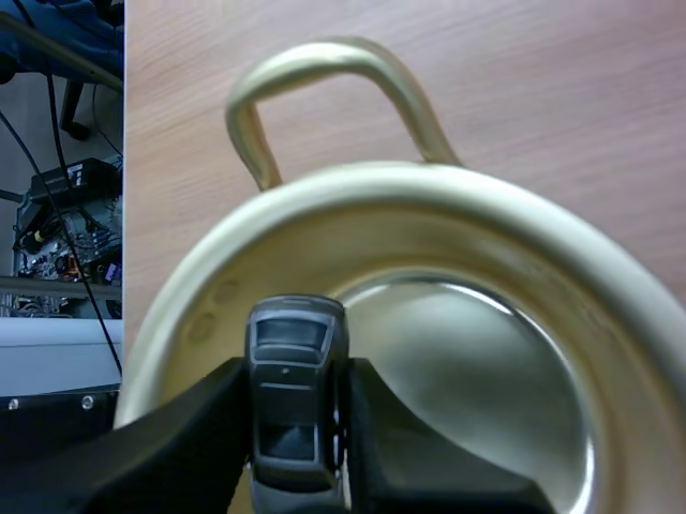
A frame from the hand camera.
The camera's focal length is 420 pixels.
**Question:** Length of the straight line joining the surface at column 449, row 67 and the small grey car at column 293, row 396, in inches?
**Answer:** Roughly 5.8 in.

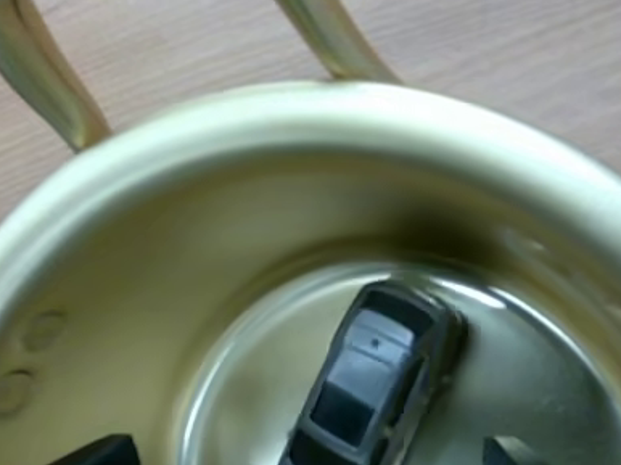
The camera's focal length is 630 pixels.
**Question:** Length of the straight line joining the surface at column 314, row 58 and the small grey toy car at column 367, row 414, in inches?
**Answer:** Roughly 4.0 in.

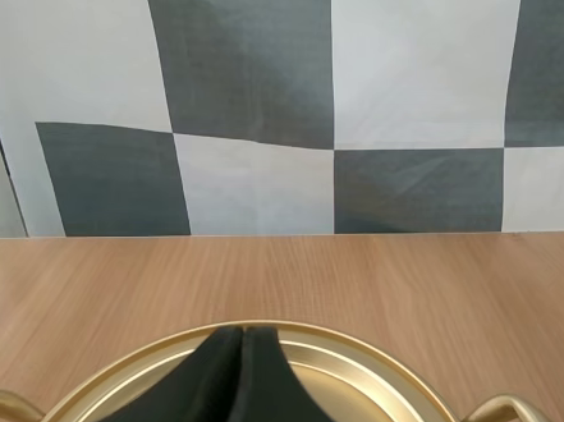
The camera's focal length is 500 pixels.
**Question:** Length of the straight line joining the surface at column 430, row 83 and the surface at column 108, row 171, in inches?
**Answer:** Roughly 12.6 in.

